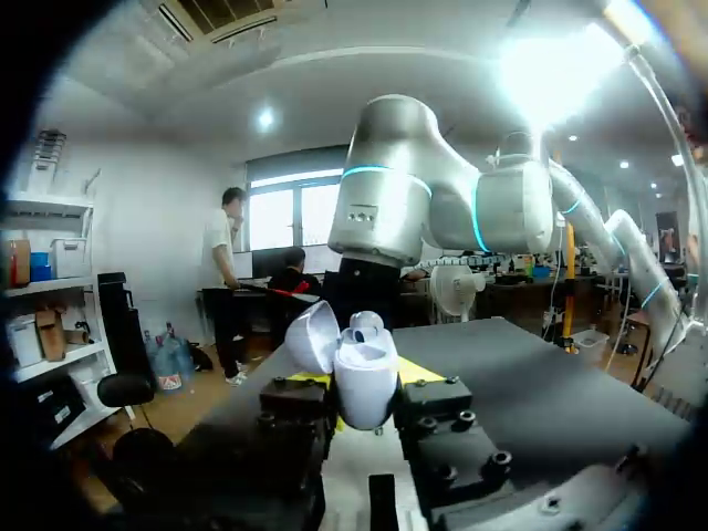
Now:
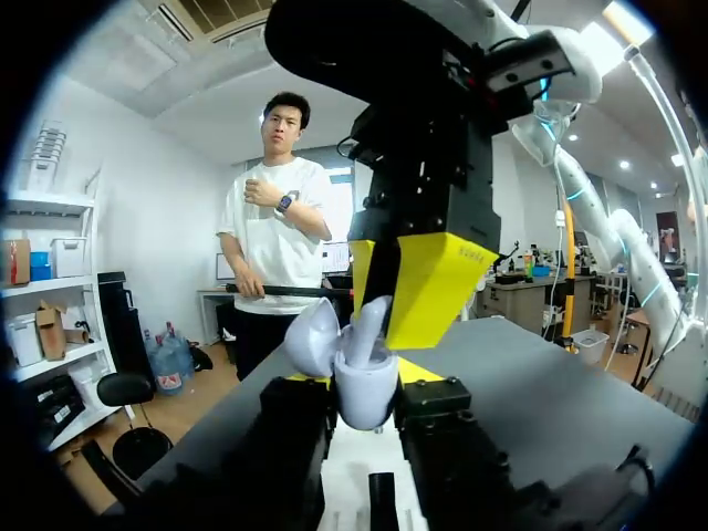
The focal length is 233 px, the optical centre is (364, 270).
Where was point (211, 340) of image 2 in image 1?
[211, 340]
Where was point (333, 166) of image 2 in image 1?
[332, 167]
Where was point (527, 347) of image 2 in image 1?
[525, 348]
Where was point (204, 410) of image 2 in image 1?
[204, 411]
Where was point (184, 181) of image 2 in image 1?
[183, 182]
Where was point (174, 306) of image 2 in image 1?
[174, 307]
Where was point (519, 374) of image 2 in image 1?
[518, 374]
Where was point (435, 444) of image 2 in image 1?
on the gripper
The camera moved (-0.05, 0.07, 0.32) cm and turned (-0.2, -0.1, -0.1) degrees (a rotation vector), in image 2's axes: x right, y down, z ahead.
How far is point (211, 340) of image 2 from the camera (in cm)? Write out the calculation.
In image 1: (211, 340)
Lens distortion: too large to triangulate
Estimated depth ≈ 240.6 cm
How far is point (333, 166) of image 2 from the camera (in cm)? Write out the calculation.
In image 1: (332, 167)
Lens distortion: too large to triangulate
Estimated depth ≈ 288.0 cm
